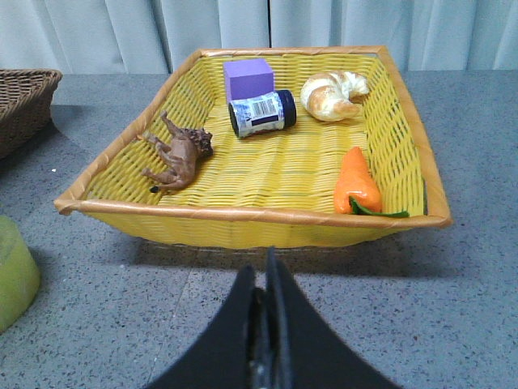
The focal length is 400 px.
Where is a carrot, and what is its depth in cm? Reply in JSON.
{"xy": [354, 182], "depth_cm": 34.6}
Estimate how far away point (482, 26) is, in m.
0.652
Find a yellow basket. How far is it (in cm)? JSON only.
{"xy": [261, 192], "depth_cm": 40.8}
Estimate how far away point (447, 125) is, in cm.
52.9
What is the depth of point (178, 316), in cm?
30.4
